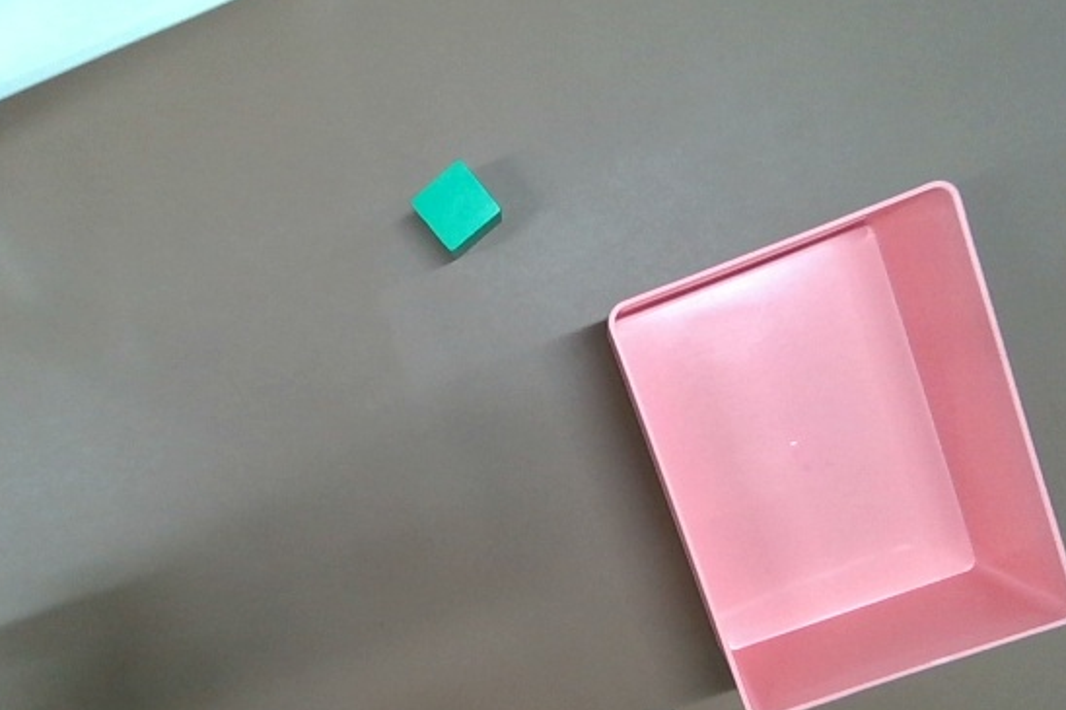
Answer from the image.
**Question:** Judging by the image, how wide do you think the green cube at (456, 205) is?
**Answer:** 48 millimetres

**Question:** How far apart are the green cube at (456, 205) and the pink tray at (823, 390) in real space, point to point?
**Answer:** 327 millimetres

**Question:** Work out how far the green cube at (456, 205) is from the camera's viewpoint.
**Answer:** 553 millimetres

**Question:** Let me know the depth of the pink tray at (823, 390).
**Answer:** 604 millimetres

